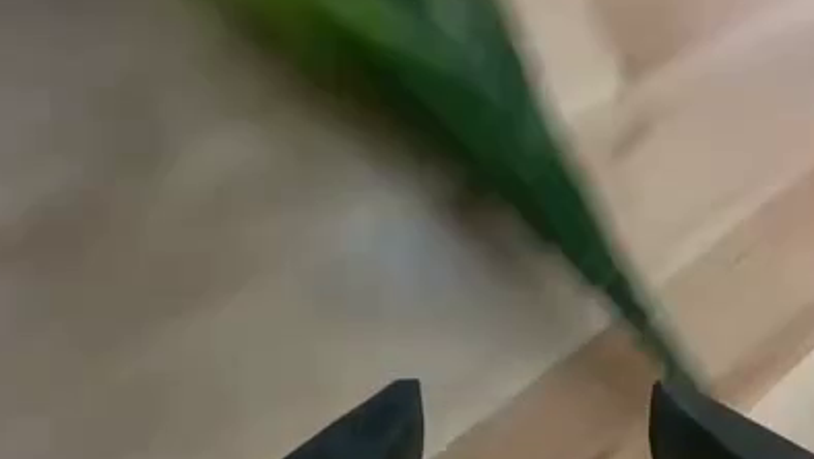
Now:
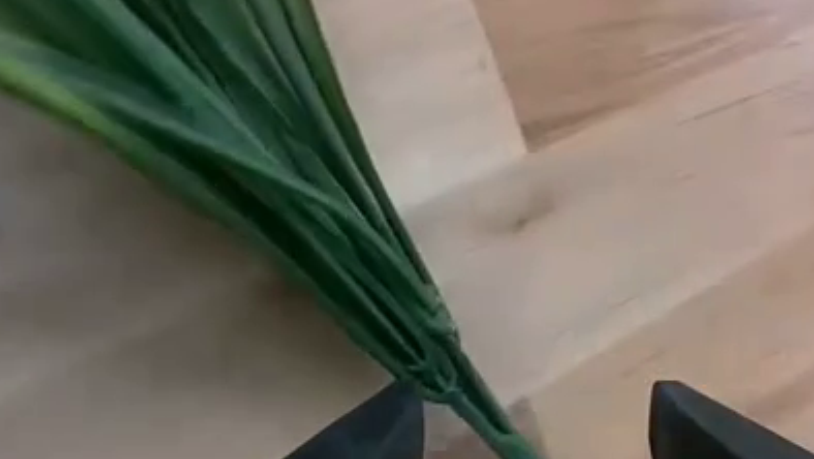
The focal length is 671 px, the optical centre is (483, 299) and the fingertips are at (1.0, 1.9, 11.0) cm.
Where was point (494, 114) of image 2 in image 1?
[597, 55]
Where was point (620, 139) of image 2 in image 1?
[691, 73]
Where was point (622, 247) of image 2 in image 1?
[701, 166]
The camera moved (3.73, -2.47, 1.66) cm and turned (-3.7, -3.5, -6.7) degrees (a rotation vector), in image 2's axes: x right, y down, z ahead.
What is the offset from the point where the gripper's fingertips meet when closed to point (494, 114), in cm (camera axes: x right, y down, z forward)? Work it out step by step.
In image 1: (597, 55)
Lens distortion: small
With the camera's turn undone = (597, 55) rotated by (3.7, 3.5, 6.7) degrees = (675, 19)
Disparity in x = 675 − 494 = 181 px
Pixels from centre = 675 − 483 = 192 px
Depth = (focal length × move right − pixels from centre × move ahead) ÷ disparity = (671 × 3.73 − 192 × 1.66) ÷ 181 = (2502.83 − 318.72) ÷ 181 = 2184.11 ÷ 181 = 12.1 cm
Right of the camera = (x − centre x) × depth ÷ focal length = (494 − 483) × 12.1 ÷ 671 = 0.2 cm
Down from the camera = (y − centre y) × depth ÷ focal length = (114 − 299) × 12.1 ÷ 671 = -3.3 cm
From the fingertips = (right, down, depth) − fingertips = (0.2, -3.3, 12.1) − (1.0, 1.9, 11.0) = (-0.8, -5.2, 1.1) cm
Between the fingers? no
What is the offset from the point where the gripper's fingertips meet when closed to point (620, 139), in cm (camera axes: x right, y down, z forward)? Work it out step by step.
In image 1: (691, 73)
Lens distortion: small
With the camera's turn undone = (691, 73) rotated by (3.7, 3.5, 6.7) degrees = (771, 48)
Disparity in x = 771 − 620 = 151 px
Pixels from centre = 771 − 483 = 288 px
Depth = (focal length × move right − pixels from centre × move ahead) ÷ disparity = (671 × 3.73 − 288 × 1.66) ÷ 151 = (2502.83 − 478.08) ÷ 151 = 2024.75 ÷ 151 = 13.4 cm
Right of the camera = (x − centre x) × depth ÷ focal length = (620 − 483) × 13.4 ÷ 671 = 2.7 cm
Down from the camera = (y − centre y) × depth ÷ focal length = (139 − 299) × 13.4 ÷ 671 = -3.2 cm
From the fingertips = (right, down, depth) − fingertips = (2.7, -3.2, 13.4) − (1.0, 1.9, 11.0) = (1.7, -5.1, 2.4) cm
Between the fingers? no
